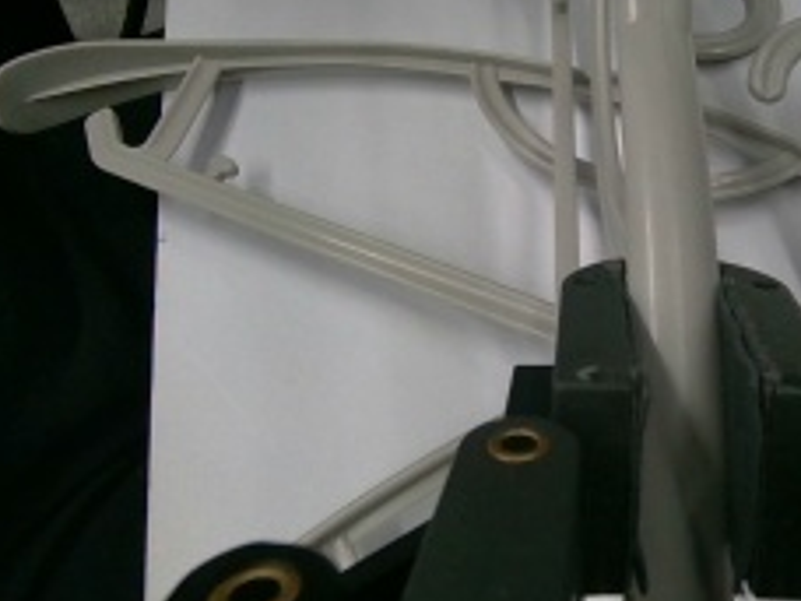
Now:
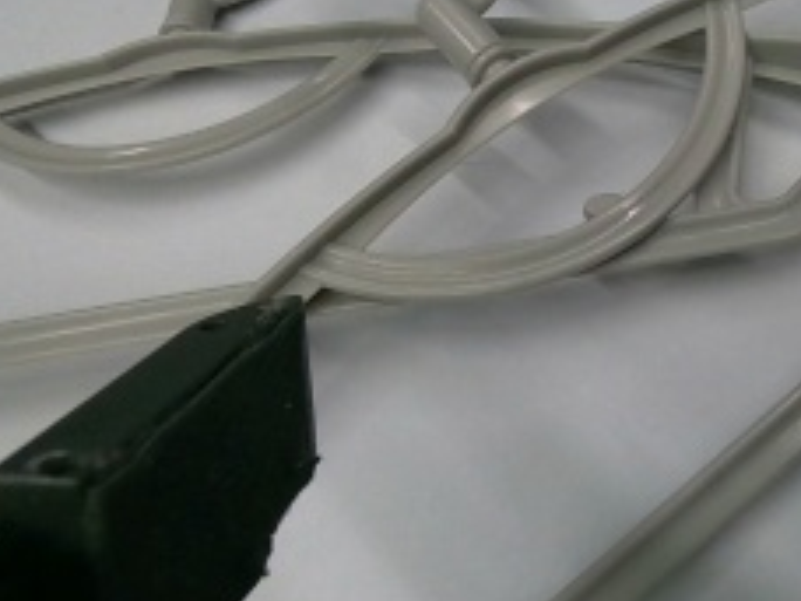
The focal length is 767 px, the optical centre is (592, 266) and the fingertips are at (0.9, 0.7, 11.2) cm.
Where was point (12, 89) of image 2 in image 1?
[514, 66]
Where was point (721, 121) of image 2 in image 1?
out of view
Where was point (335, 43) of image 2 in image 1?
[771, 148]
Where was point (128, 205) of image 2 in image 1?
[549, 200]
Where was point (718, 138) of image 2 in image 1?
out of view
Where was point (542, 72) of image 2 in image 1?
out of view
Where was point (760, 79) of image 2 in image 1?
out of view
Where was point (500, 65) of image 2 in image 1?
out of view
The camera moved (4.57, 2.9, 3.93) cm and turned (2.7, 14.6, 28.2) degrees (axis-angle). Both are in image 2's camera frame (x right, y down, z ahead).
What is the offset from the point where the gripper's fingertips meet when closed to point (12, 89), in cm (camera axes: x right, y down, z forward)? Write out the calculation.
In image 1: (514, 66)
Lens distortion: small
Corrected for the turn = (514, 66) rotated by (-2.7, -14.6, -28.2) degrees = (232, 203)
Disparity in x = 232 - 12 = 220 px
Pixels from centre = 232 - 592 = -360 px
Depth = (focal length · move right - pixels from centre · move ahead) / disparity = (767 · 4.57 - (-360) · 3.93) / 220 = (3505.19 - (-1414.8)) / 220 = 4919.99 / 220 = 22.4 cm
Right of the camera ≈ -17.2 cm
Down from the camera ≈ -5.2 cm
From the fingertips = (right, down, depth) - fingertips = (-17.2, -5.2, 22.4) - (0.9, 0.7, 11.2) = (-18.1, -5.9, 11.2) cm
Between the fingers? no
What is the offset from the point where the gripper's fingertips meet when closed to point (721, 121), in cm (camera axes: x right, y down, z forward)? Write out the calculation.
In image 1: out of view, so can't triangulate
Depth by eye ≈ 17.8 cm
Right of the camera = (x - centre x) · depth / focal length = (721 - 592) · 17.8 / 767 = 3.0 cm
Down from the camera = (y - centre y) · depth / focal length = (121 - 266) · 17.8 / 767 = -3.4 cm
From the fingertips = (right, down, depth) - fingertips = (3.0, -3.4, 17.8) - (0.9, 0.7, 11.2) = (2.1, -4.1, 6.6) cm
Between the fingers? no
